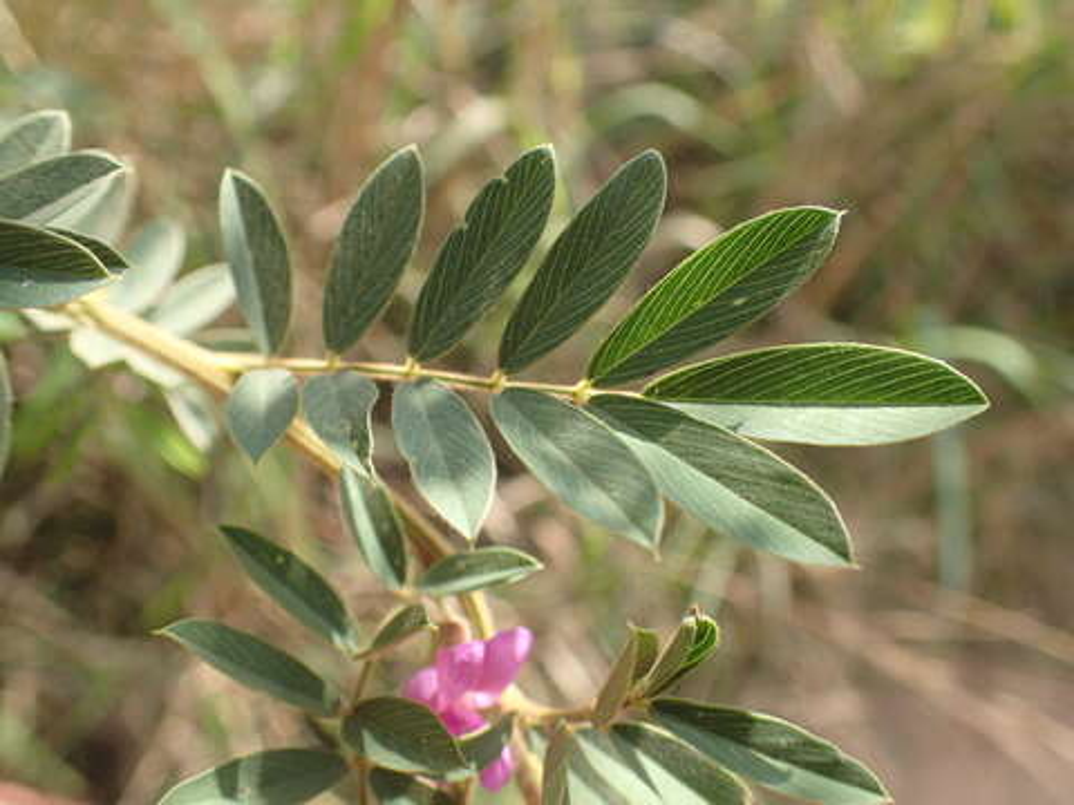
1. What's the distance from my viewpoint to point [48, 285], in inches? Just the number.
7.2
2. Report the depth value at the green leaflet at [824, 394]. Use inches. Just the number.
7.3
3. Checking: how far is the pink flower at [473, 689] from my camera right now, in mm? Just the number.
196
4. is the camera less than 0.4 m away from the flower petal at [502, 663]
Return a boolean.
true
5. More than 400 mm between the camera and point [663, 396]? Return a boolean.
false
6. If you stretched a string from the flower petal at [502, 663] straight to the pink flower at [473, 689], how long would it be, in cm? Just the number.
0.4
